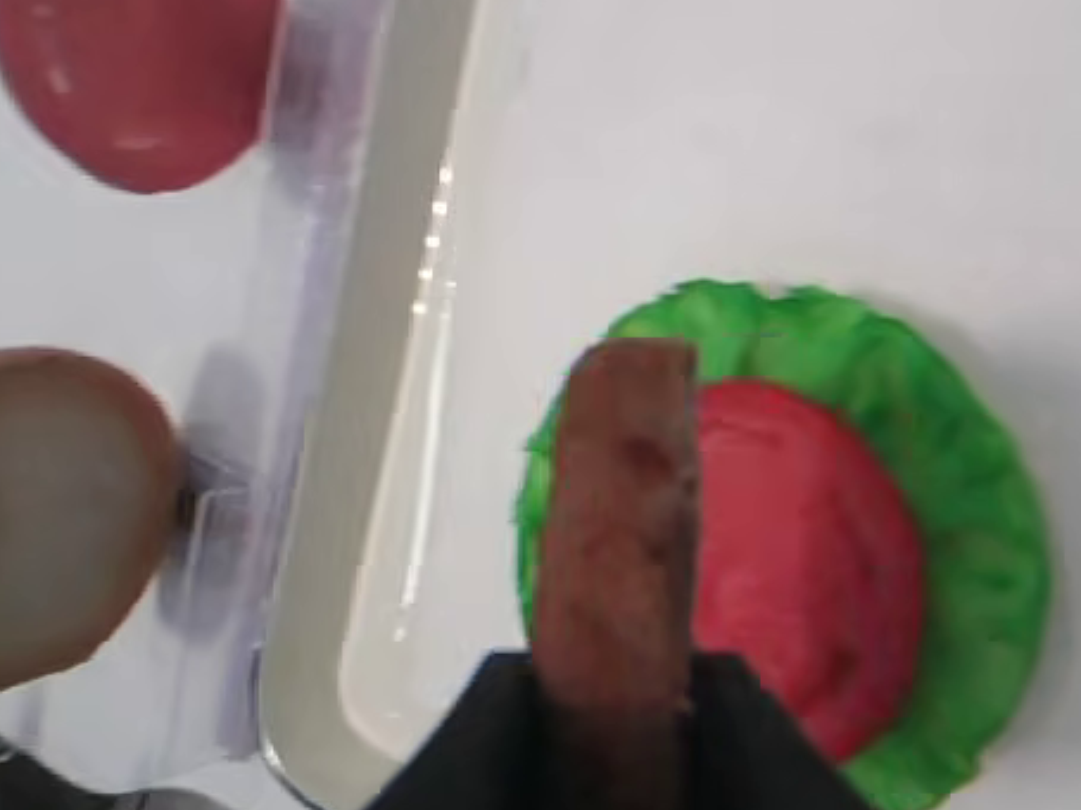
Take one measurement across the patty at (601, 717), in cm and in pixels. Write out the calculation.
Actual span: about 1.2 cm
Edges: (549, 716), (684, 721)
Span in pixels = sqrt((684 - 549)^2 + (721 - 716)^2) = 135 px
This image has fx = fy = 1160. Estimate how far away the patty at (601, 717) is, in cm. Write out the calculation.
Depth = focal length * actual span / span in pixels = 1160 * 1.2 / 135 = 10.3 cm
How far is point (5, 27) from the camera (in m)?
0.251
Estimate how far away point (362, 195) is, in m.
0.290
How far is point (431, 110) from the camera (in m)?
0.294
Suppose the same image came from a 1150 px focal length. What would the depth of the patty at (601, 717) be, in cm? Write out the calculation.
Depth = focal length * actual span / span in pixels = 1150 * 1.2 / 135 = 10.2 cm
